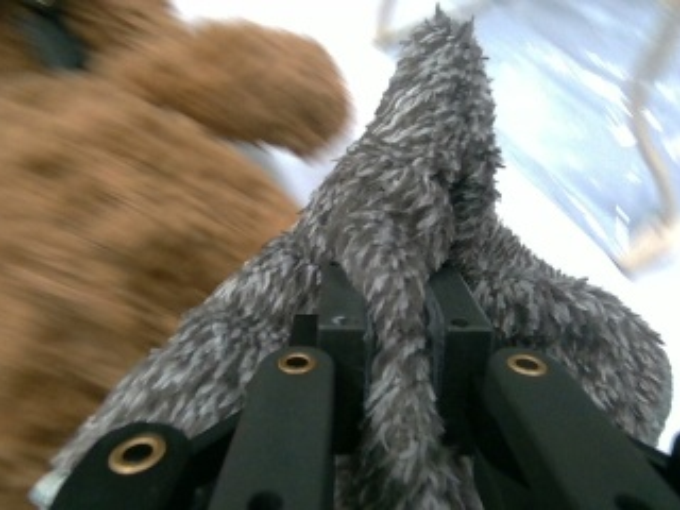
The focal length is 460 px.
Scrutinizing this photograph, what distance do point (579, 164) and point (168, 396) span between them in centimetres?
25.4

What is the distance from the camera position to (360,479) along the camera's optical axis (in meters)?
0.070

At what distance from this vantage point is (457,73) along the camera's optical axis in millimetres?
104

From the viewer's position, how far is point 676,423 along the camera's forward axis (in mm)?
171

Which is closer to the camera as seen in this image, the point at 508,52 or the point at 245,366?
the point at 245,366

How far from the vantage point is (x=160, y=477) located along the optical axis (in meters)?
0.052

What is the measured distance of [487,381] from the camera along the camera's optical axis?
0.068 m

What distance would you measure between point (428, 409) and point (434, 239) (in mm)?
34

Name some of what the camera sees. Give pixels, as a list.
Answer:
- bear [18,279]

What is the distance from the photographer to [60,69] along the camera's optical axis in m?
0.171

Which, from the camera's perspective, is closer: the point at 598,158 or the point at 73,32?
the point at 73,32

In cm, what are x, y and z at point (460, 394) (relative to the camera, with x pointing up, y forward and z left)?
(-2.3, 7.5, -1.9)

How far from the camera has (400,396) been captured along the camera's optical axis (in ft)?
0.239

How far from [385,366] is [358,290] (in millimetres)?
16

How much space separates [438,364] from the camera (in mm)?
76

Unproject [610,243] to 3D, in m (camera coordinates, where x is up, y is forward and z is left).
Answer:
(0.006, 0.224, -0.132)

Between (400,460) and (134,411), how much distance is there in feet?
0.148

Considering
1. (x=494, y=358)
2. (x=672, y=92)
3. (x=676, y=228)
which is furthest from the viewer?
(x=672, y=92)
